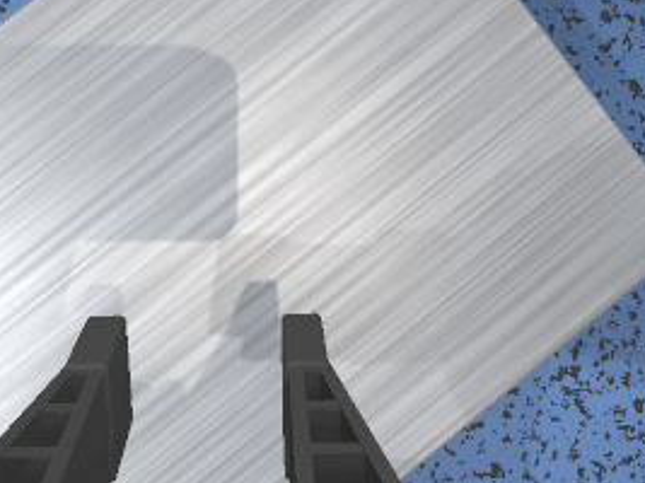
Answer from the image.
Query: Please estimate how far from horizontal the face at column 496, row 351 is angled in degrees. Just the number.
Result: 0
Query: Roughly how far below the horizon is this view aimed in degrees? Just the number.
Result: 81
